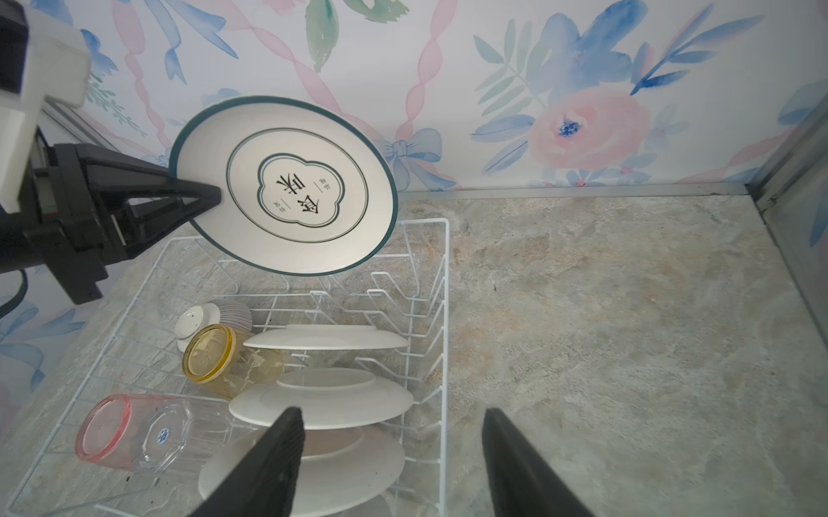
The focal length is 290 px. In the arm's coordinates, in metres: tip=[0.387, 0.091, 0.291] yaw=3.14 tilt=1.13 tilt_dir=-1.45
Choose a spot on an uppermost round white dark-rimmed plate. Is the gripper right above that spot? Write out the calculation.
Uppermost round white dark-rimmed plate: pixel (303, 216)
Spot straight below the gripper: (457, 468)
Offset right in the image ~ -0.097 m
Offset up in the image ~ 0.173 m
Image right, in the arm's axes = (cos(yaw), sin(yaw)) = (cos(3.14), sin(3.14)) = (-1.000, 0.002)
Image up, in the arm's axes = (-sin(yaw), cos(yaw)) = (-0.002, -1.000)
Move = offset right * image right + offset up * image up = -0.097 * (-1.000, 0.002) + 0.173 * (-0.002, -1.000) = (0.097, -0.173) m
New position = tip + move = (0.387, 0.091) + (0.097, -0.173) = (0.484, -0.082) m
Length of the move = sqrt(0.097**2 + (-0.173)**2) = 0.198 m
Lined up (within 0.02 m)? 0.198 >= 0.02, so no
